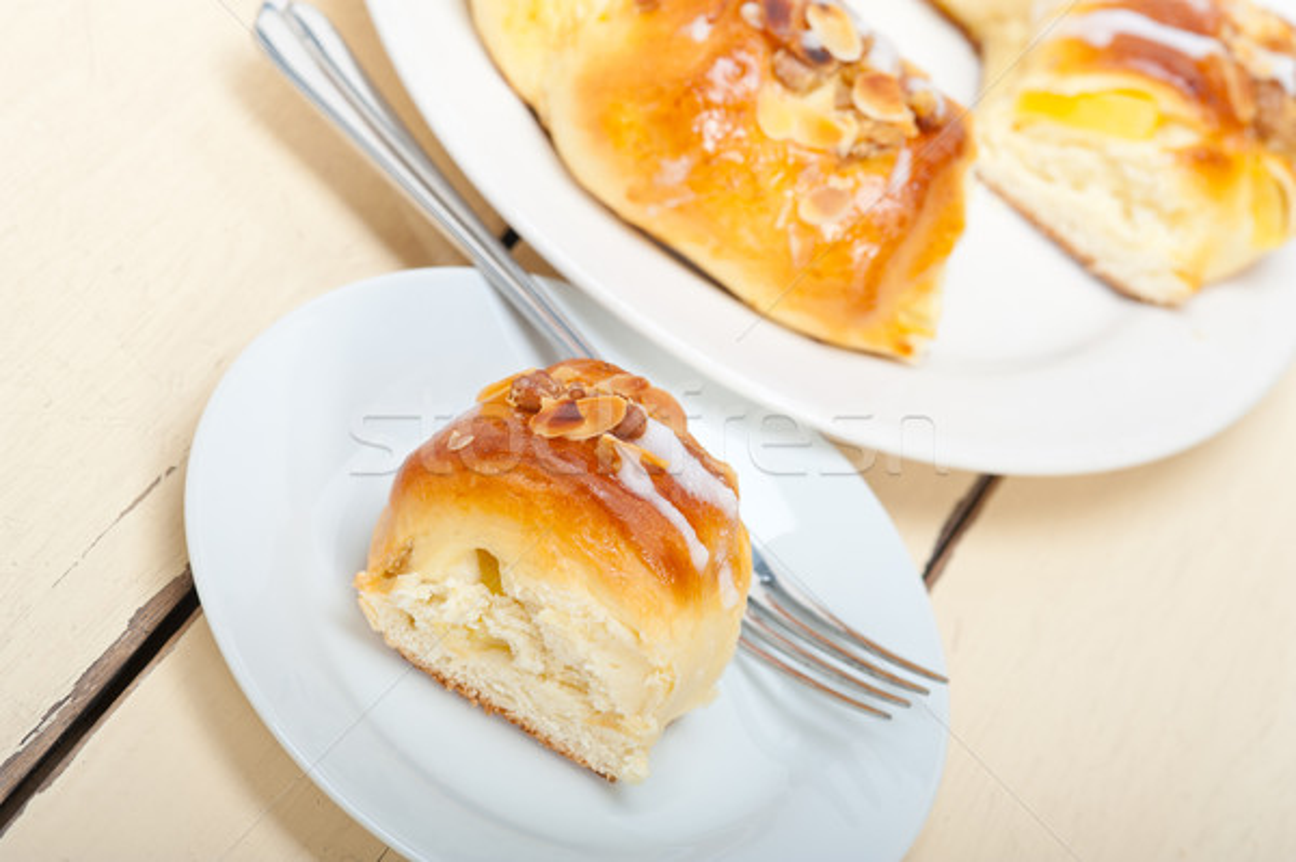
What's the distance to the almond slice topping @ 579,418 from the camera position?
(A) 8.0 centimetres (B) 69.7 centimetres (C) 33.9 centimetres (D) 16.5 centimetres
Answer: (C)
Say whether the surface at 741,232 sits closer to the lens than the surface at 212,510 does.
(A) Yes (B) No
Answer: (B)
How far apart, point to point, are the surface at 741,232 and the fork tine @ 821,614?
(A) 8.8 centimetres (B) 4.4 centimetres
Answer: (A)
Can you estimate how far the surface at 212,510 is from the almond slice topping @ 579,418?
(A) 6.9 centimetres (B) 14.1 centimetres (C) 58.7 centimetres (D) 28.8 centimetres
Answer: (A)
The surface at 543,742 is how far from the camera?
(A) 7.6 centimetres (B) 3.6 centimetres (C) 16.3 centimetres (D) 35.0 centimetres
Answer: (D)
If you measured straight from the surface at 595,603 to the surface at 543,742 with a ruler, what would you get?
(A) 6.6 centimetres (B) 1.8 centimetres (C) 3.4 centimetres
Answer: (C)
